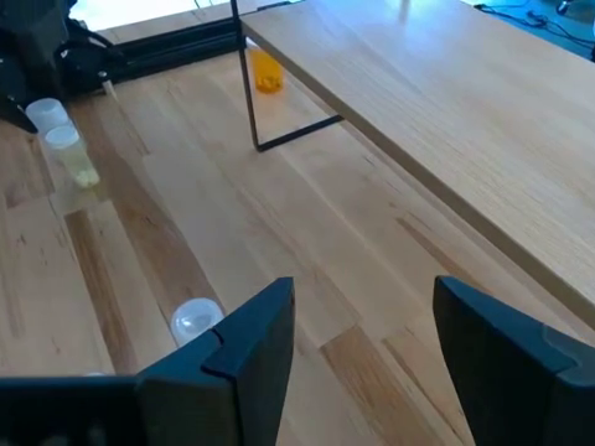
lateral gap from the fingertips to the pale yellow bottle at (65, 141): Left 258 mm.
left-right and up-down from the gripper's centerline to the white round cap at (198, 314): Left 96 mm, down 86 mm.
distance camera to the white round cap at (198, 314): 254 mm.
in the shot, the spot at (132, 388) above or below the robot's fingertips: Below.
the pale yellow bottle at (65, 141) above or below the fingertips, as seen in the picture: Above.
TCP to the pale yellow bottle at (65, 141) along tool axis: 273 mm.
